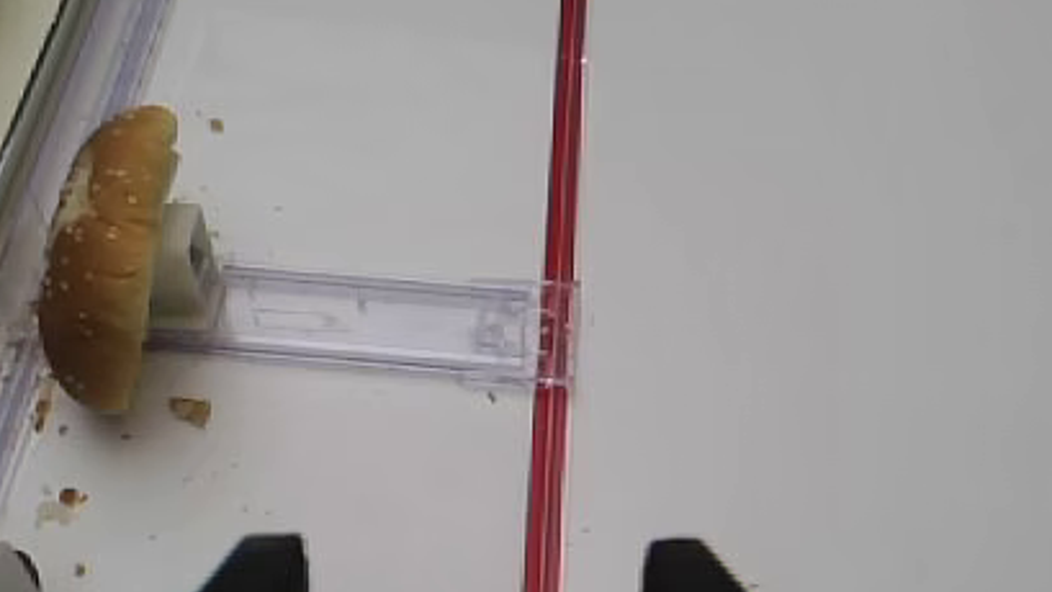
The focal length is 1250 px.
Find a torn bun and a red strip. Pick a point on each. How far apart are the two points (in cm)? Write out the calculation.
Torn bun: at (106, 222), depth ≈ 33.4 cm
Red strip: at (541, 559), depth ≈ 36.2 cm
Offset in the image plane ≈ 15.1 cm
Depth offset = 36.2 − 33.4 = 2.8 cm
Total distance = √(offset in the image plane² + depth offset²) = √(15.1² + 2.8²) = 15.4 cm
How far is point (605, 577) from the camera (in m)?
0.360
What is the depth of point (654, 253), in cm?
43.0
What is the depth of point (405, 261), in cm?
42.5
